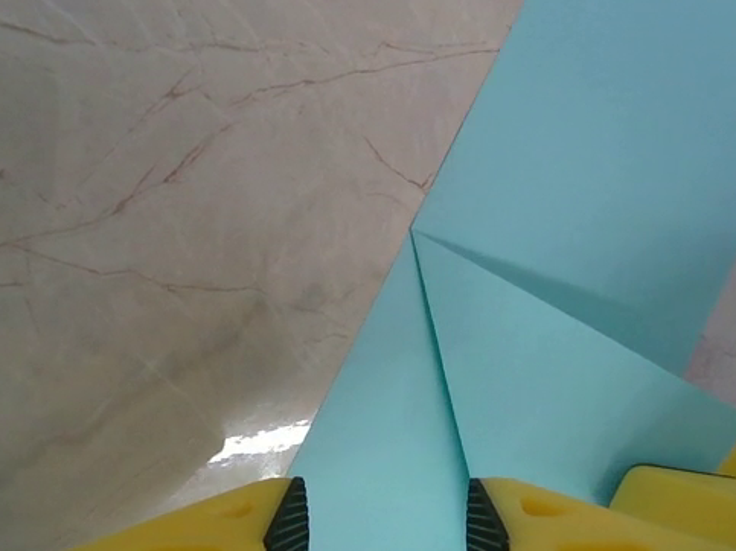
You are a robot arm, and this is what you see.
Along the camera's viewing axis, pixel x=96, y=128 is 8.3 centimetres out.
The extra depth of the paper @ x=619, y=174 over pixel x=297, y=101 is 5.3 centimetres.
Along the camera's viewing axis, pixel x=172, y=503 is 10.0 centimetres out.
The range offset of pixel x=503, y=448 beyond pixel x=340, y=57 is 3.8 centimetres.
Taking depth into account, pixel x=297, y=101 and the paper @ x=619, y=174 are 9.3 centimetres apart.
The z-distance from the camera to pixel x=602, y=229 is 15.3 centimetres.
